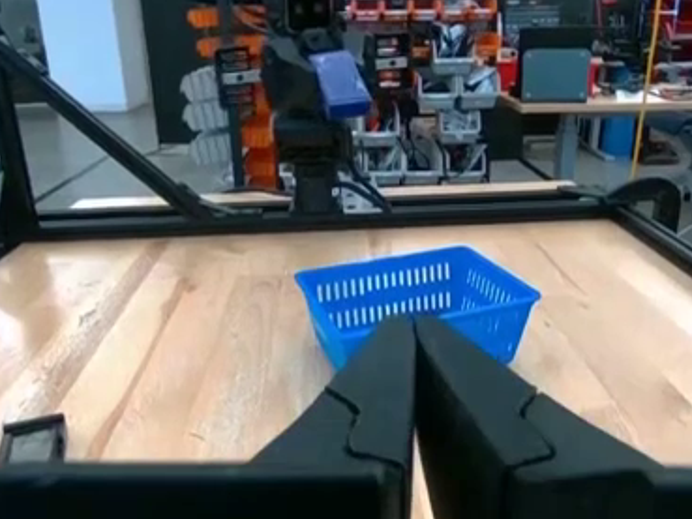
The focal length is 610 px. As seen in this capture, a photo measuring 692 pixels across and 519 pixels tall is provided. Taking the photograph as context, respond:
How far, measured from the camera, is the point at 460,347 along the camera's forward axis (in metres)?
0.088

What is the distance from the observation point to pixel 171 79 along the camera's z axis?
11.700ft

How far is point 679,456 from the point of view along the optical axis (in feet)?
1.150

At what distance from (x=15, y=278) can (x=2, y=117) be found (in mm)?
188

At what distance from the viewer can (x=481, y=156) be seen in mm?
2234

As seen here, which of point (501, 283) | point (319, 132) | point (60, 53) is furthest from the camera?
point (60, 53)

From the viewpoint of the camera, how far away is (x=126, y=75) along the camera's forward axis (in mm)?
4630

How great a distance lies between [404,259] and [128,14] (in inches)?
188.01

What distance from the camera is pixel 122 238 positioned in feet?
2.373

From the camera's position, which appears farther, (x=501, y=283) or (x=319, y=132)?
(x=319, y=132)

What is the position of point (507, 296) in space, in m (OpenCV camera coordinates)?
(0.120, 0.028, 0.456)

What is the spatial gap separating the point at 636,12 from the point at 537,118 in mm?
953

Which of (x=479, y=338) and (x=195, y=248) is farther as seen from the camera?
(x=195, y=248)

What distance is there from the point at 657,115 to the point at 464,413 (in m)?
2.271

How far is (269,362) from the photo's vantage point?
1.508 ft

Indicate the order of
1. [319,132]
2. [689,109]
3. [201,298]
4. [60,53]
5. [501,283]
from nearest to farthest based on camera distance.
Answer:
[501,283] < [201,298] < [319,132] < [689,109] < [60,53]

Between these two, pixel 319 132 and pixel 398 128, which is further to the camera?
pixel 398 128

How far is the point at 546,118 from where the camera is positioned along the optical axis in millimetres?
3211

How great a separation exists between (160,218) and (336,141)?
0.768 feet

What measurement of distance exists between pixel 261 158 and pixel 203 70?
1.502ft

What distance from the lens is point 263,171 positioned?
250.1cm

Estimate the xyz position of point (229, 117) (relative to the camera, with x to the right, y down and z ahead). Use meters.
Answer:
(-0.475, -0.583, 2.473)

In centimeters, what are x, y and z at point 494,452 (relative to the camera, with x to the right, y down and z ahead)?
(1.5, 1.9, 6.1)
